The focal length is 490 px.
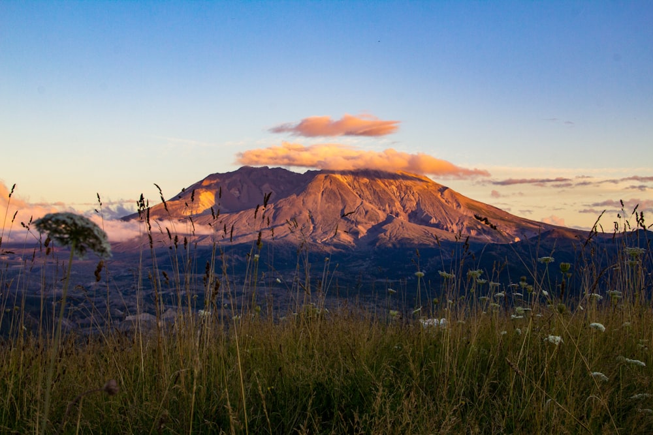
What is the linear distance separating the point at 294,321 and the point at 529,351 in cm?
230

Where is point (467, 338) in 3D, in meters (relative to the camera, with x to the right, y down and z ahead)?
(1.27, 1.09, 4.44)

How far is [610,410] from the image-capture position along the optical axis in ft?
10.6

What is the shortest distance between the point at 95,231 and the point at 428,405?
2.48 metres

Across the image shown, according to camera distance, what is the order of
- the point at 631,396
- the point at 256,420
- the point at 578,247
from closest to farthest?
the point at 256,420
the point at 631,396
the point at 578,247

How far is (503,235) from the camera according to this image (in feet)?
10.8

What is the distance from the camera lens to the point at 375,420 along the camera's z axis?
8.02 ft

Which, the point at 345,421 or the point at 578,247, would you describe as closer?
the point at 345,421

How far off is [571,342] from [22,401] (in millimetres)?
4195

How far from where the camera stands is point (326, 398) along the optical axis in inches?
123

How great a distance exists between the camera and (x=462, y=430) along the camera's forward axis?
8.80 ft

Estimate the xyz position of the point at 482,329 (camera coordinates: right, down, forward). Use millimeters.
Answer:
(1510, 1089, 4773)

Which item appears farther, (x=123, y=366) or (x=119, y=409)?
(x=123, y=366)

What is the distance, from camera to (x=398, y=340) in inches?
177

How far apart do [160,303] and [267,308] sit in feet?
7.41

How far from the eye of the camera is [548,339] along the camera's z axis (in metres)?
3.50

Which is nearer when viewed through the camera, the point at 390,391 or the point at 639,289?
the point at 390,391

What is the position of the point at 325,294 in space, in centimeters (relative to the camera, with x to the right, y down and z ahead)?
(-1, 83, 529)

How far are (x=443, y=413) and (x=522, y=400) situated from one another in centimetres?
51

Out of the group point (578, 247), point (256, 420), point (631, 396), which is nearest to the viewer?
point (256, 420)

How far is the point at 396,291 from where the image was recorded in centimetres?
583

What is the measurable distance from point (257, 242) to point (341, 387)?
108 cm

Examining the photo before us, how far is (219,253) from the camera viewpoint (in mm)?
3857
